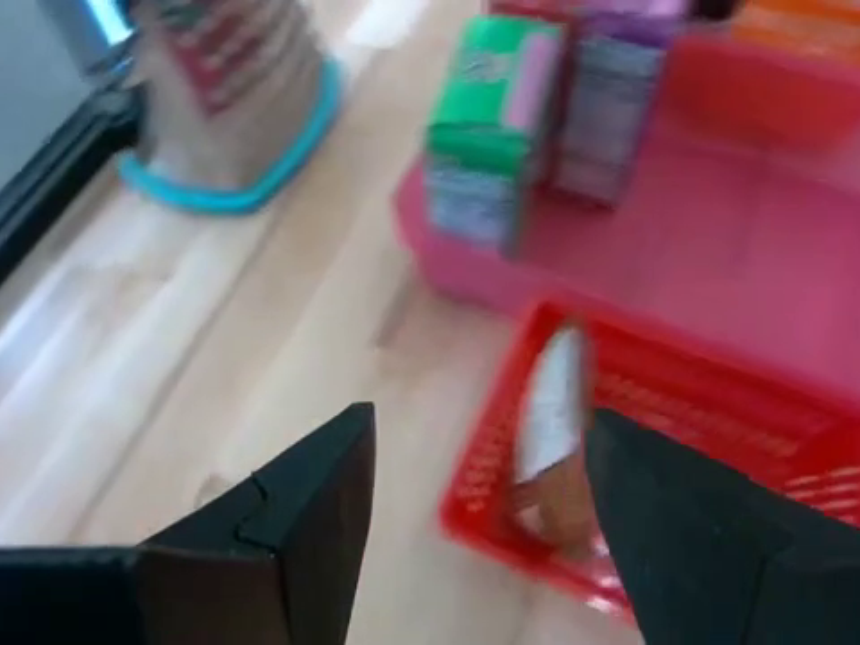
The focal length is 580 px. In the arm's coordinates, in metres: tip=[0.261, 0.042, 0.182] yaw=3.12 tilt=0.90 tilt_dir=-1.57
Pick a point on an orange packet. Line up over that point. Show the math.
Orange packet: at (552, 430)
Spot straight below the gripper: (460, 577)
Error right in the picture ≈ 0.031 m
Error up in the picture ≈ 0.034 m
Picture right, in the arm's axes = (cos(yaw), sin(yaw)) = (cos(3.12), sin(3.12)) = (-1.000, 0.022)
Picture up, in the arm's axes = (-sin(yaw), cos(yaw)) = (-0.022, -1.000)
Move = error right · picture right + error up · picture up = 0.031 · (-1.000, 0.022) + 0.034 · (-0.022, -1.000) = (-0.032, -0.033) m
New position = tip + move = (0.261, 0.042) + (-0.032, -0.033) = (0.229, 0.009) m
Distance to move = √((-0.032)² + (-0.033)²) = 0.046 m
Lined up before moving (within 0.02 m)? 0.046 ≥ 0.02, so no
